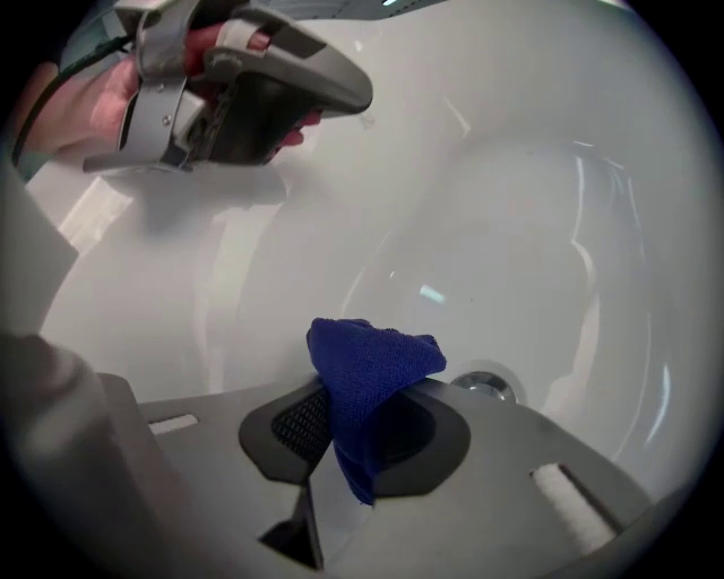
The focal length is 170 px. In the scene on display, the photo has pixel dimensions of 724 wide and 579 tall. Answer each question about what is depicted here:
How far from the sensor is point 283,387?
0.073m

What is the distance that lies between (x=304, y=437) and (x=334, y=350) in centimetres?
4.7

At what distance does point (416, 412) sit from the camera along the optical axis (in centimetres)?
6.2

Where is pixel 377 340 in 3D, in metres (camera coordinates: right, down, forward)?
(0.009, 0.027, 0.083)

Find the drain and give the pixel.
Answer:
[485,387]

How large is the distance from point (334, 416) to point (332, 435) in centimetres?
2.2

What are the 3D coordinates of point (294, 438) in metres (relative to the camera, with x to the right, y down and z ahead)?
(-0.029, 0.068, 0.059)

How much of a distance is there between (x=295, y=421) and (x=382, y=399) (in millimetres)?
41

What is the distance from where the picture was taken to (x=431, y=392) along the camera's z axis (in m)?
0.067

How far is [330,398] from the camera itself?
81 mm

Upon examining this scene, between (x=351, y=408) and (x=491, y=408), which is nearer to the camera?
(x=491, y=408)

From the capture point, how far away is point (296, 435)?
0.199 ft

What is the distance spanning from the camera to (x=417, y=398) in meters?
0.064

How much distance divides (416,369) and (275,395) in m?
0.068

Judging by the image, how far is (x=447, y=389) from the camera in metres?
0.069

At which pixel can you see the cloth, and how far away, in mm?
(368, 372), 77 mm

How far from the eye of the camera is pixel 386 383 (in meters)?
0.075

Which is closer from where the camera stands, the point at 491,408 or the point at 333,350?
the point at 491,408

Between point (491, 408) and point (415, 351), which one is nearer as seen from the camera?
point (491, 408)
